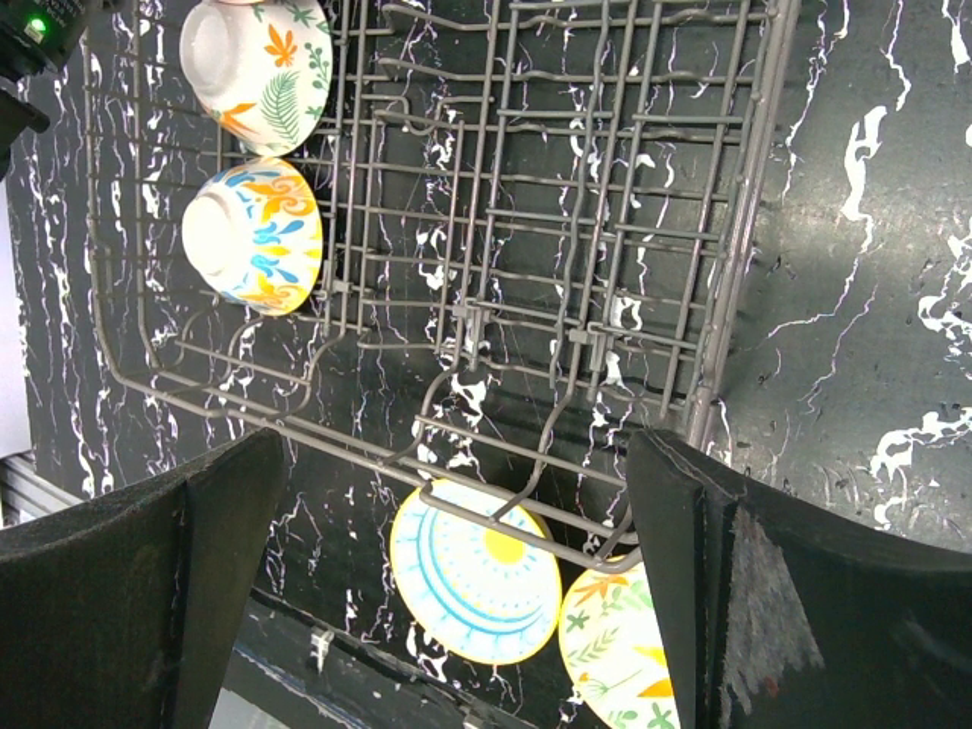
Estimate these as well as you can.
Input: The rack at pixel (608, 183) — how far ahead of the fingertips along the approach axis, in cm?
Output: 22.0 cm.
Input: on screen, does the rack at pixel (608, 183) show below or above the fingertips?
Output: Above.
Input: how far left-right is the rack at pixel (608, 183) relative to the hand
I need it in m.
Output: Right by 0.082 m.
